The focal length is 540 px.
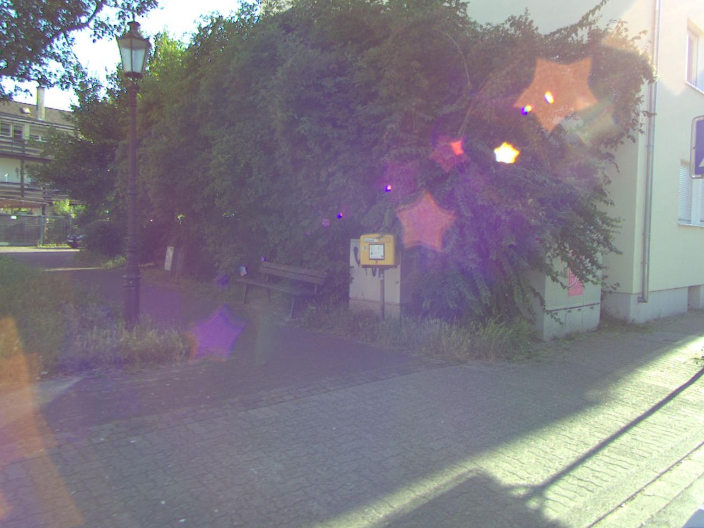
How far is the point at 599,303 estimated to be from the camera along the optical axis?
9425 mm

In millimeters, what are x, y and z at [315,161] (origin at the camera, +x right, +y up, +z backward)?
(-604, 1610, -8731)

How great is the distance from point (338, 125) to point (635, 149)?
5.46m

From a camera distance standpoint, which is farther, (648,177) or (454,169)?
(648,177)

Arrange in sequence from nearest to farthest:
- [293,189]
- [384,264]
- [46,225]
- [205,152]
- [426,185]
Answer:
[426,185]
[384,264]
[293,189]
[205,152]
[46,225]

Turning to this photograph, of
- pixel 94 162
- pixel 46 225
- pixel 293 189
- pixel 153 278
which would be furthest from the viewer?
pixel 46 225

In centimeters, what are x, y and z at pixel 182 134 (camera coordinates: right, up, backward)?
(-377, 277, -1153)

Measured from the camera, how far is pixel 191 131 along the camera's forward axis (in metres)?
11.5

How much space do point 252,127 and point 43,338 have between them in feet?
20.1

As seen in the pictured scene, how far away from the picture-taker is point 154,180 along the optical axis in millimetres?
11258

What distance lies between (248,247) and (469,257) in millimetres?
7258

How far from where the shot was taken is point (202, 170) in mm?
11272

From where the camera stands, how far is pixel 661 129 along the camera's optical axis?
417 inches

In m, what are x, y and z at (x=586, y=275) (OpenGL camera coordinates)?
(2.96, -0.13, -7.40)

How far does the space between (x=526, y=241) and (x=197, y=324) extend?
16.1 ft

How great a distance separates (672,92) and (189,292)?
33.8 ft

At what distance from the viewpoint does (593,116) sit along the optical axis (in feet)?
27.4

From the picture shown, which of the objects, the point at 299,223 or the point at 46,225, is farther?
the point at 46,225

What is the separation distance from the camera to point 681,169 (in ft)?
38.0

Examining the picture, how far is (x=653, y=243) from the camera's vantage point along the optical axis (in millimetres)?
10296

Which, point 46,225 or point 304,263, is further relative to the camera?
point 46,225

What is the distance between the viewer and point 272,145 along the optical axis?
31.6 feet

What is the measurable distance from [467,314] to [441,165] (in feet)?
6.42
